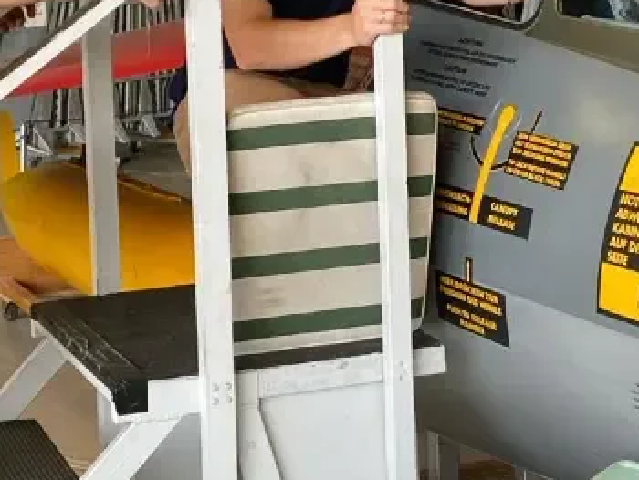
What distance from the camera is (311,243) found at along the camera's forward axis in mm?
2470

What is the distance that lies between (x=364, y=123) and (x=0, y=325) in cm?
417

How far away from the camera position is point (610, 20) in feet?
8.36

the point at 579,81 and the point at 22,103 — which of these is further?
the point at 22,103

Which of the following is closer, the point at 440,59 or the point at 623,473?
the point at 623,473

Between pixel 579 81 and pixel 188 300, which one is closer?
pixel 579 81

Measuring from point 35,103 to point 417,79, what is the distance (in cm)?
744

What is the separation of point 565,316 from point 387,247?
0.33 meters

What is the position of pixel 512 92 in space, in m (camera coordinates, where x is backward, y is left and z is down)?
(-2.63, -0.36, -0.28)

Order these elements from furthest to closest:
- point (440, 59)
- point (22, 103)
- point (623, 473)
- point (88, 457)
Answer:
point (22, 103), point (88, 457), point (440, 59), point (623, 473)

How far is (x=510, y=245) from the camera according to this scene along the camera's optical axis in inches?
100

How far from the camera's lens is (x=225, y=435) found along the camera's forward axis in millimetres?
2430

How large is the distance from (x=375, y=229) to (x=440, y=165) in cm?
29

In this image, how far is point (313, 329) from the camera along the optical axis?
8.25ft

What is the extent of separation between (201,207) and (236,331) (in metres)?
0.25

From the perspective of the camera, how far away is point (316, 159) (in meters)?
2.44

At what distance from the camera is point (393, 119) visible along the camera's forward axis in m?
2.44

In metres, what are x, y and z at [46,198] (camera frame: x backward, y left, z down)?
(-5.61, 1.09, -0.17)

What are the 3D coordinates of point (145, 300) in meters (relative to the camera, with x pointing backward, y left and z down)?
(-3.01, 0.37, 0.13)

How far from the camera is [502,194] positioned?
8.44ft

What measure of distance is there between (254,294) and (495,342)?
478mm

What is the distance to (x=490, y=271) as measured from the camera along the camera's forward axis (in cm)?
259

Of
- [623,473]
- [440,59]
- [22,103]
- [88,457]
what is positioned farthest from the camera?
[22,103]
